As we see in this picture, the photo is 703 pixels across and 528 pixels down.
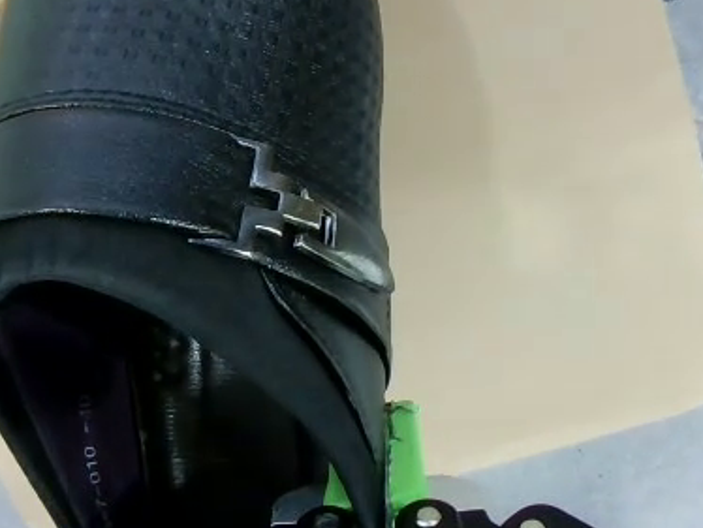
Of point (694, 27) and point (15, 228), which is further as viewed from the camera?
point (694, 27)

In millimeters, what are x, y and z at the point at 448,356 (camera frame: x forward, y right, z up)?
(437, 62, -60)

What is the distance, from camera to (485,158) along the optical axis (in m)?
0.394

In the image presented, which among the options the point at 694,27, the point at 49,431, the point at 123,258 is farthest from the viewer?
the point at 694,27

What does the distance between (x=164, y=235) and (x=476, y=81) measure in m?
0.317

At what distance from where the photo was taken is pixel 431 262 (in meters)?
0.418

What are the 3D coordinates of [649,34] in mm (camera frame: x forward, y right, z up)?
(357, 175, 133)

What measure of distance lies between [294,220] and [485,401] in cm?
36.4

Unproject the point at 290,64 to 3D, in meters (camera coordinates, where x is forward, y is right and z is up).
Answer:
(0.118, -0.011, 0.035)

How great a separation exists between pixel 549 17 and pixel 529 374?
0.227m

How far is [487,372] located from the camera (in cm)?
43.8

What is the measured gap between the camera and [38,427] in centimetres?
11.4

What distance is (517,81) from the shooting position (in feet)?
1.238

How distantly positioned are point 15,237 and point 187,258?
0.086ft

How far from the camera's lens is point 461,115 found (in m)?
0.388

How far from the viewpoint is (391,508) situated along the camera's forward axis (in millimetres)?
111

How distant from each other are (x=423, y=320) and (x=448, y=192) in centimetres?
8.4

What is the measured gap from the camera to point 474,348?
43.3 cm

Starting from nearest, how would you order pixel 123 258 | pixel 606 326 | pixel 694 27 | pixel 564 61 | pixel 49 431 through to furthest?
pixel 123 258 → pixel 49 431 → pixel 564 61 → pixel 606 326 → pixel 694 27

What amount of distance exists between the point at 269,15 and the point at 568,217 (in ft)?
1.046

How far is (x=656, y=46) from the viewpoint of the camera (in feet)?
1.177

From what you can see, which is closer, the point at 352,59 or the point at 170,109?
the point at 170,109

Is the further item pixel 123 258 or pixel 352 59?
pixel 352 59
